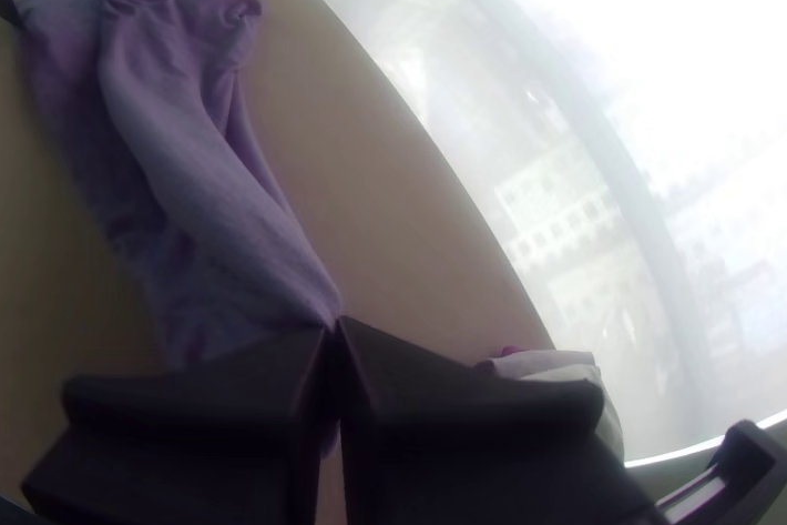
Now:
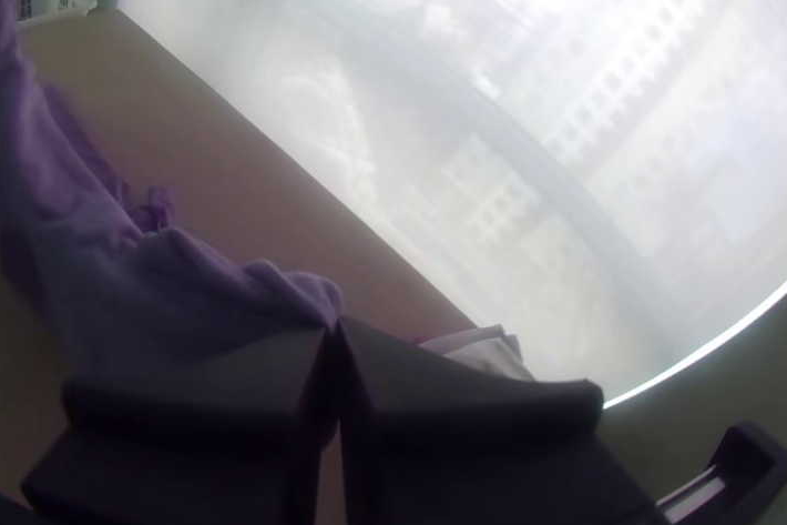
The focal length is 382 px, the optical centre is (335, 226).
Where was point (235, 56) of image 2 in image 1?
[359, 3]
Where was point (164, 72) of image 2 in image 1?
out of view
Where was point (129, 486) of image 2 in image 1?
on the gripper
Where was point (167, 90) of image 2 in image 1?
[295, 7]
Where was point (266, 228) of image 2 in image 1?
[384, 179]
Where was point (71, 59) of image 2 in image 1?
out of view
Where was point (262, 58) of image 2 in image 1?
[389, 12]
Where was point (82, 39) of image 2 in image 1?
out of view
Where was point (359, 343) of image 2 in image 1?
on the gripper
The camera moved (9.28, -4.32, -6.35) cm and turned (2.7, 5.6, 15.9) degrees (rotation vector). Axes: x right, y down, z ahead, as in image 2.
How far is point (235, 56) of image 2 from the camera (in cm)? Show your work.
Match in image 1: (359, 3)
Lens distortion: too large to triangulate
Depth ~ 88.3 cm
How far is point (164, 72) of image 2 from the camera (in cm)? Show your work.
Match in image 1: out of view, so can't triangulate
Depth ~ 62.8 cm
